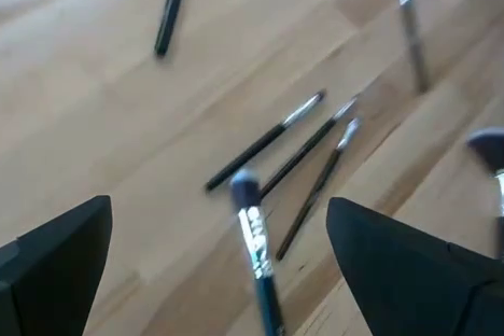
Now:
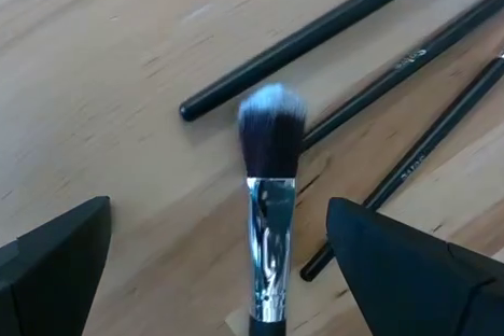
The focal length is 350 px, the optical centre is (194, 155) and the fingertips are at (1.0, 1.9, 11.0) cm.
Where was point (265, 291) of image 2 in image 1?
[258, 262]
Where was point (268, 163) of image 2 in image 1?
[247, 202]
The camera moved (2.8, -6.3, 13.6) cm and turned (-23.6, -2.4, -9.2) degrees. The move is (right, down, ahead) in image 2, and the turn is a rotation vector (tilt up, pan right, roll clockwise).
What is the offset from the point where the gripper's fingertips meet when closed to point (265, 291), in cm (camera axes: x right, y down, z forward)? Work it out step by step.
In image 1: (258, 262)
Lens distortion: small
Corrected for the turn = (258, 262) rotated by (23.6, 2.4, 9.2) degrees = (264, 125)
Disparity in y = 125 - 291 = -166 px
Pixels from centre = 125 - 155 = -30 px
Depth = (focal length * move down - pixels from centre * move ahead) / disparity = (350 * (-6.3) - (-30) * 13.6) / (-166) = (-2205 - (-408)) / (-166) = -1797 / (-166) = 10.8 cm
Right of the camera = (x - centre x) * depth / focal length = (265 - 194) * 10.8 / 350 = 2.2 cm
Down from the camera = (y - centre y) * depth / focal length = (291 - 155) * 10.8 / 350 = 4.2 cm
Offset = (right, down, depth) - fingertips = (2.2, 4.2, 10.8) - (1.0, 1.9, 11.0) = (1.2, 2.3, -0.2) cm
Between the fingers? no
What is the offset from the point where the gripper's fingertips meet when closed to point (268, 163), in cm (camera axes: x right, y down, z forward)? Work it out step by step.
In image 1: (247, 202)
Lens distortion: small
Corrected for the turn = (247, 202) rotated by (23.6, 2.4, 9.2) degrees = (267, 65)
Disparity in y = 65 - 163 = -98 px
Pixels from centre = 65 - 155 = -90 px
Depth = (focal length * move down - pixels from centre * move ahead) / disparity = (350 * (-6.3) - (-90) * 13.6) / (-98) = (-2205 - (-1224)) / (-98) = -981 / (-98) = 10.0 cm
Right of the camera = (x - centre x) * depth / focal length = (268 - 194) * 10.0 / 350 = 2.1 cm
Down from the camera = (y - centre y) * depth / focal length = (163 - 155) * 10.0 / 350 = 0.2 cm
Offset = (right, down, depth) - fingertips = (2.1, 0.2, 10.0) - (1.0, 1.9, 11.0) = (1.1, -1.7, -1.0) cm
Between the fingers? no
